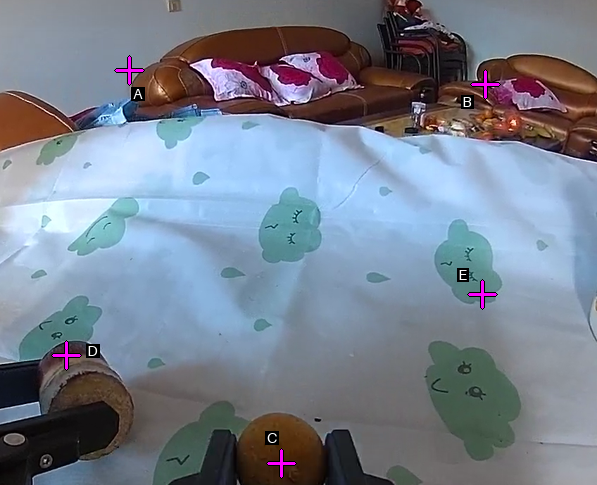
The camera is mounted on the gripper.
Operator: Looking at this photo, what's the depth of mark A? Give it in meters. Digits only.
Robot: 2.45
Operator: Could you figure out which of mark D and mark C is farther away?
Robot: mark D
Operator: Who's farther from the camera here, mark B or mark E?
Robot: mark B
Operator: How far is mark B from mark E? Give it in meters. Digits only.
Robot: 3.46
